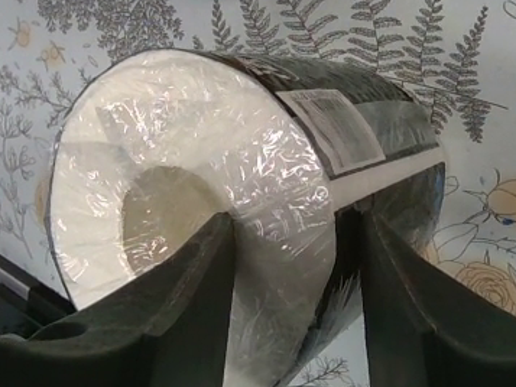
Q: Is the black-wrapped paper towel roll at column 179, row 137 right of the gripper or left of it?
A. right
B. left
A: B
